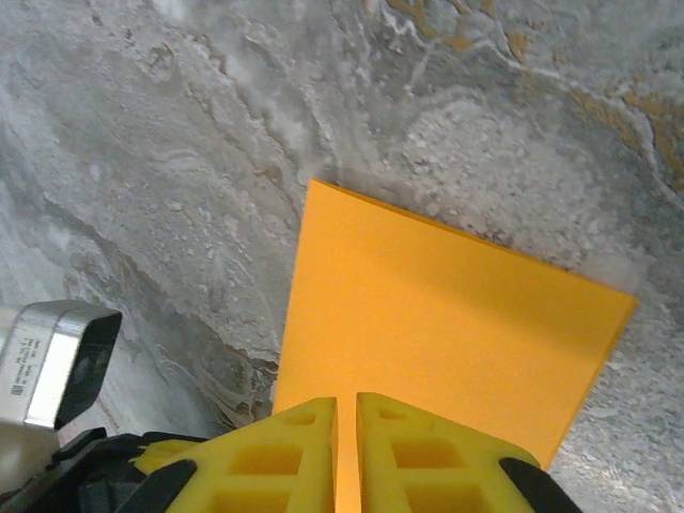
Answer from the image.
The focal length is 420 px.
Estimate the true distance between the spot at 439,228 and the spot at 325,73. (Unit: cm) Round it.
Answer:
Around 6 cm, point to point.
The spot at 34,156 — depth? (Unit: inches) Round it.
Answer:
It's 12 in away.
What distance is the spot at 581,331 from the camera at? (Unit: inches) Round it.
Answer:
Somewhere near 4 in.
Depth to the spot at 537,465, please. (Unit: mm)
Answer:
It's about 62 mm away.
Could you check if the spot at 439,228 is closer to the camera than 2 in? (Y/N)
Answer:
N
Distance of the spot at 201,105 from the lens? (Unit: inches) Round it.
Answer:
It's roughly 7 in from the lens.
